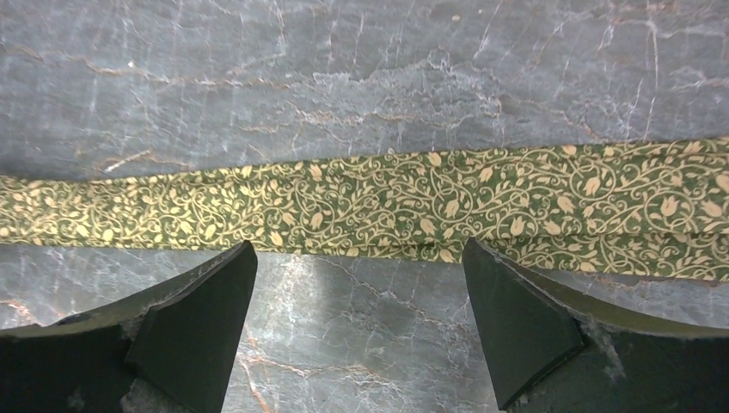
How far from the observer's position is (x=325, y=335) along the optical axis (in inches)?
7.27

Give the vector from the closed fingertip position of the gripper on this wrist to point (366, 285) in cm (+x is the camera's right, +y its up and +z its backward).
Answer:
(0.4, -2.1, -3.3)

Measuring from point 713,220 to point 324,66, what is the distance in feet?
0.600

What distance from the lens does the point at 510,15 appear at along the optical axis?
178 mm

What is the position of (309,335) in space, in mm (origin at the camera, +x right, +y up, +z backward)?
(-27, -64, -186)

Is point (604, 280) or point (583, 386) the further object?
point (604, 280)

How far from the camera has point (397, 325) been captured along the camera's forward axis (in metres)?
0.178

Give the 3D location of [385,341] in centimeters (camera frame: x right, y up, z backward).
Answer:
(1.1, -6.4, -17.8)

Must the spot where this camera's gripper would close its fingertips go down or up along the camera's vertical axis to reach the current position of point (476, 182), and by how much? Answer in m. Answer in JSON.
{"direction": "up", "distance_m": 0.028}

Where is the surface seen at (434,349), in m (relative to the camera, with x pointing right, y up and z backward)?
(0.034, -0.066, -0.173)

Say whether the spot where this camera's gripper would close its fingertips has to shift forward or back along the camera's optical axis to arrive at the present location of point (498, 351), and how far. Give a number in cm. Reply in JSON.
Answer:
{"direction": "back", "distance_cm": 3.6}

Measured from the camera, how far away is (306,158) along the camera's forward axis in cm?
19.4

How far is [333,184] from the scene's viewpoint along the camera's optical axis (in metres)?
0.178

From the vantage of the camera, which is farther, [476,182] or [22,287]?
[22,287]

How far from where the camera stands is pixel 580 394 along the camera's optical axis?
0.232 ft

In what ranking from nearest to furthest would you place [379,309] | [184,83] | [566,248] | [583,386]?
[583,386] → [566,248] → [379,309] → [184,83]

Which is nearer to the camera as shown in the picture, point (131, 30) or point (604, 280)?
point (604, 280)

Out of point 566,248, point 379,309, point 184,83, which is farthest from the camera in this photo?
point 184,83

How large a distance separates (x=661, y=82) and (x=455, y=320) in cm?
14.0

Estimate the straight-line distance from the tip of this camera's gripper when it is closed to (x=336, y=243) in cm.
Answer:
2.7

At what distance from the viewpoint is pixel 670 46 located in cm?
16.3

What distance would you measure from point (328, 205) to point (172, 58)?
13.5cm

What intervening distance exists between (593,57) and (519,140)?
1.97 inches

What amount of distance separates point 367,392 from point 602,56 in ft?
0.628

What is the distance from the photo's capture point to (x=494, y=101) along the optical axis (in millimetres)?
177

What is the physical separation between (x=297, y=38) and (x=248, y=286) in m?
0.137

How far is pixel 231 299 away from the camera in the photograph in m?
0.122
